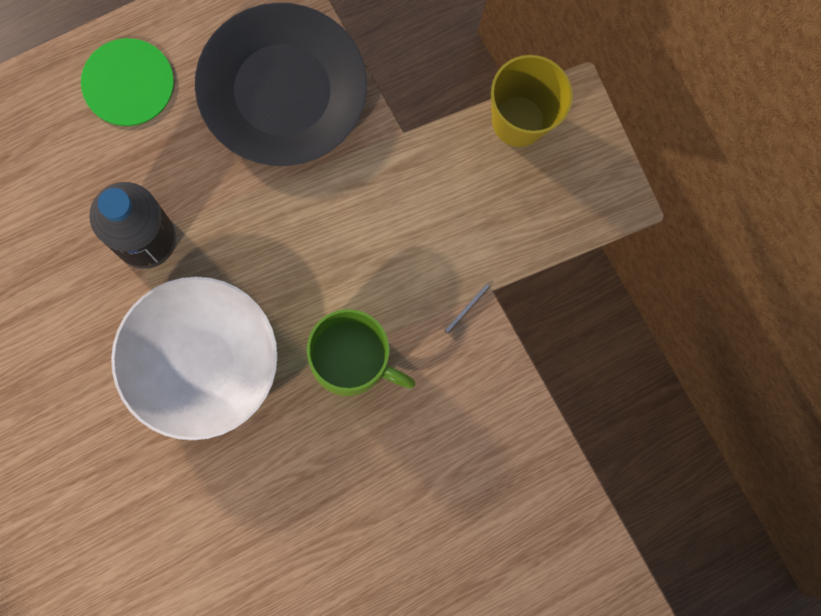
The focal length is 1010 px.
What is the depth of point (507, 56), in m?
1.810
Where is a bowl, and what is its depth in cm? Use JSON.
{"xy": [194, 358], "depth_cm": 109.7}
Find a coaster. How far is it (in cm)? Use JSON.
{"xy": [127, 82], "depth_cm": 114.0}
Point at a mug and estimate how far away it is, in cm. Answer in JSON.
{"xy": [351, 354], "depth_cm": 110.8}
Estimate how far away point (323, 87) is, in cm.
115.3
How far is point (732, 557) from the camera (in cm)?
176.9
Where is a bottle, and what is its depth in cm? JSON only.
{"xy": [132, 224], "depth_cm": 99.2}
